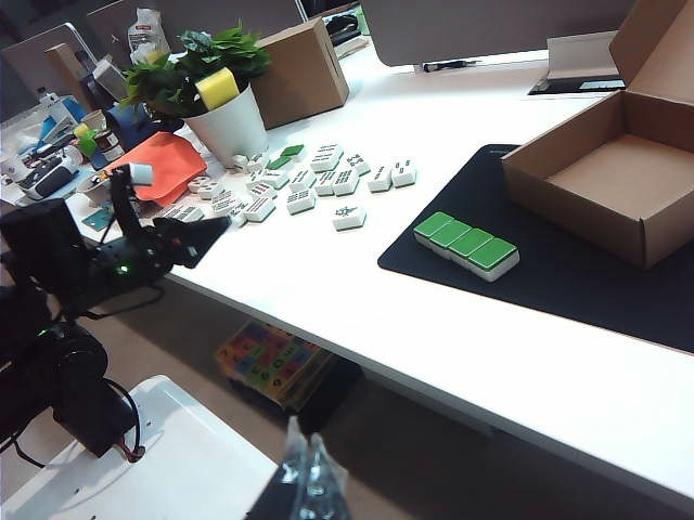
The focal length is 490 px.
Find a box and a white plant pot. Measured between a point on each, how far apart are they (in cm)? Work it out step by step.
Box: at (301, 86), depth ≈ 112.9 cm
White plant pot: at (232, 130), depth ≈ 104.4 cm
Difference across the image ≈ 18.5 cm
Depth difference = 112.9 - 104.4 = 8.5 cm
Distance = √(difference across the image² + depth difference²) = √(18.5² + 8.5²) = 20.4 cm
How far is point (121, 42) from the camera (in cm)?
179.4
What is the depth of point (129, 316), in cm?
222.1
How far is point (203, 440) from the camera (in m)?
0.532
